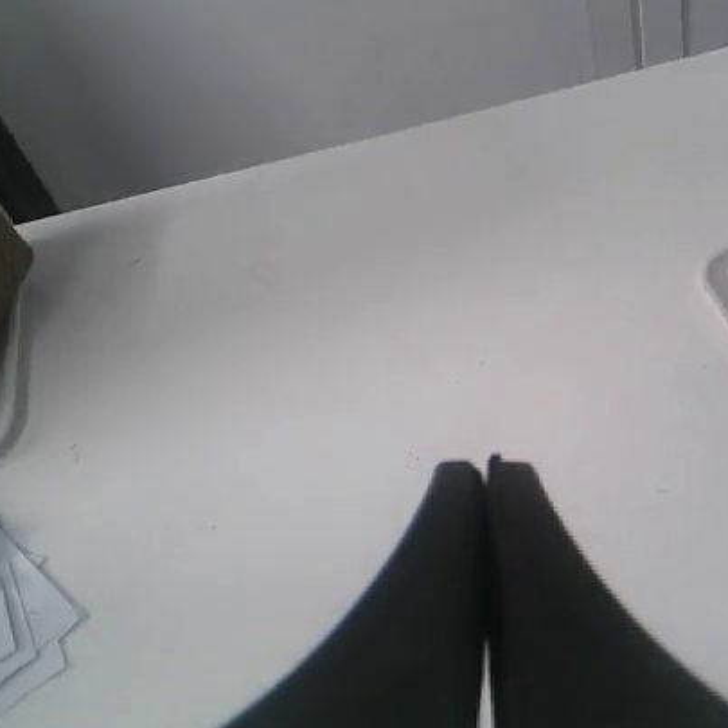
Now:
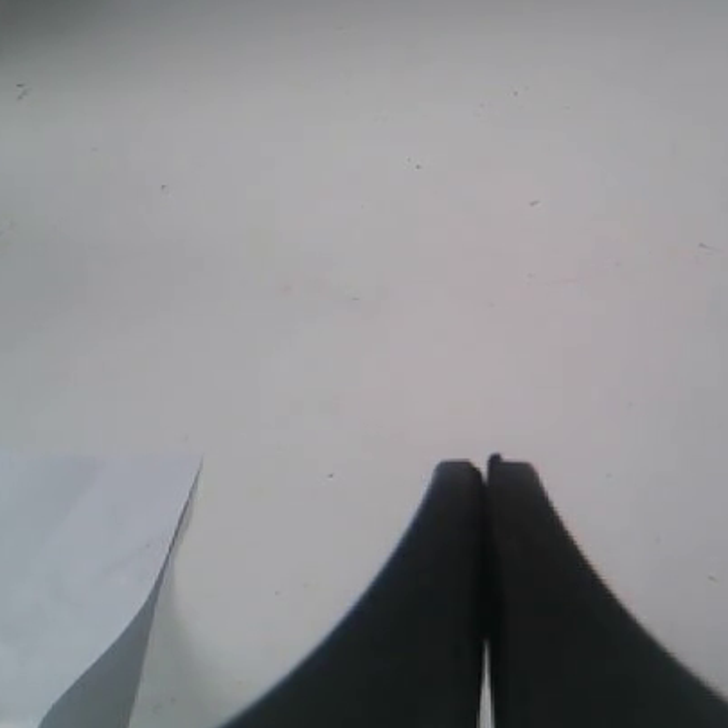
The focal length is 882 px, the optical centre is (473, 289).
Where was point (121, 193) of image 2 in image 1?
[181, 541]
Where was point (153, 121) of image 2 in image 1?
[192, 460]
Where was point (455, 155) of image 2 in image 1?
[445, 441]
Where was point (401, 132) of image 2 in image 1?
[397, 425]
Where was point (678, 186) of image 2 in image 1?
[630, 435]
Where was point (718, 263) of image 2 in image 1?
[674, 509]
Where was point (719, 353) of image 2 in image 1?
[690, 601]
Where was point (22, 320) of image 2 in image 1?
[130, 691]
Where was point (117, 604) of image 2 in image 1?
out of view
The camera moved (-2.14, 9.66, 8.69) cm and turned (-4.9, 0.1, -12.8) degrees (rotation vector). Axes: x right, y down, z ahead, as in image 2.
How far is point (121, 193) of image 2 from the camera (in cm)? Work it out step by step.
Same point in image 1: (181, 541)
Lens distortion: small
Corrected for the turn = (181, 541) rotated by (4.9, -0.1, 12.8) degrees = (145, 393)
Shift in y = 393 - 193 = 200 px
Pixels from centre = 393 - 289 = 104 px
Depth = (focal length · move down - pixels from centre · move ahead) / shift = (882 · 9.66 - 104 · 8.69) / 200 = (8520.12 - 903.76) / 200 = 7616.36 / 200 = 38.1 cm
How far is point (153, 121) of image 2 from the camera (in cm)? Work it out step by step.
Same point in image 1: (192, 460)
Lens distortion: small
Corrected for the turn = (192, 460) rotated by (4.9, -0.1, 12.8) degrees = (171, 318)
Shift in y = 318 - 121 = 197 px
Pixels from centre = 318 - 289 = 29 px
Depth = (focal length · move down - pixels from centre · move ahead) / shift = (882 · 9.66 - 29 · 8.69) / 197 = (8520.12 - 252.01) / 197 = 8268.11 / 197 = 42.0 cm
